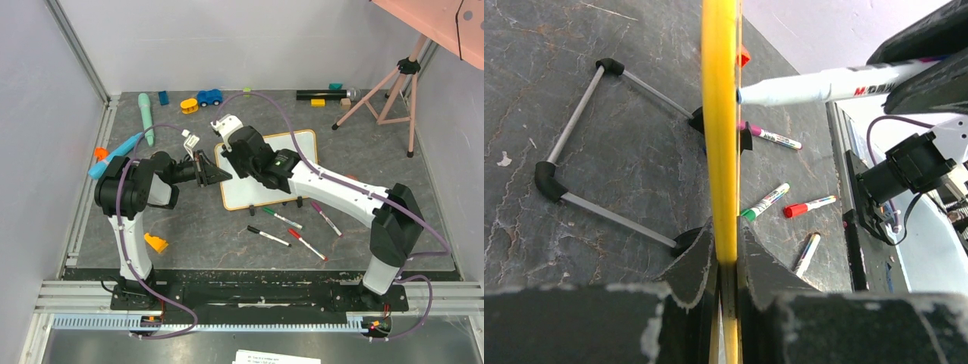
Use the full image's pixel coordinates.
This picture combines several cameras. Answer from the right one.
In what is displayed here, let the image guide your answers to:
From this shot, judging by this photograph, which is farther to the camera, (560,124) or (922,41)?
(560,124)

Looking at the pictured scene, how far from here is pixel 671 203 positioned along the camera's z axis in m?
0.27

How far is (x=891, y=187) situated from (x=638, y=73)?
17.02 inches

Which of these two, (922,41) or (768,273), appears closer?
(768,273)

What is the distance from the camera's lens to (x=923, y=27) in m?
0.11

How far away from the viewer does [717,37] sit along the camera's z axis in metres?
0.06

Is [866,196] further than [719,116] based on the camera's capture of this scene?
Yes

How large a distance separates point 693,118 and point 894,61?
0.25m

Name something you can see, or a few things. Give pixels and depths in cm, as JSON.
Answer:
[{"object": "marker", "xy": [819, 84], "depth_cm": 10.4}]

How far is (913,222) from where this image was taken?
2.412ft

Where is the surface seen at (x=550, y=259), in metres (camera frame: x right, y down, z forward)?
(-0.096, 0.042, 0.186)

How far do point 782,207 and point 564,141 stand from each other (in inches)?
9.35

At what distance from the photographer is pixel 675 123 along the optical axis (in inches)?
13.01

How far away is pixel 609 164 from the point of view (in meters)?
0.25

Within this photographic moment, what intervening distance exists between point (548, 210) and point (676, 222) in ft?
0.31

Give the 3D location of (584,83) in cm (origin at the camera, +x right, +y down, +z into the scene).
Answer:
(-11.4, -7.8, 27.3)

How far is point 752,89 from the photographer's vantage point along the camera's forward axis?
0.10 metres

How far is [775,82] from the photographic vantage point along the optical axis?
0.336ft
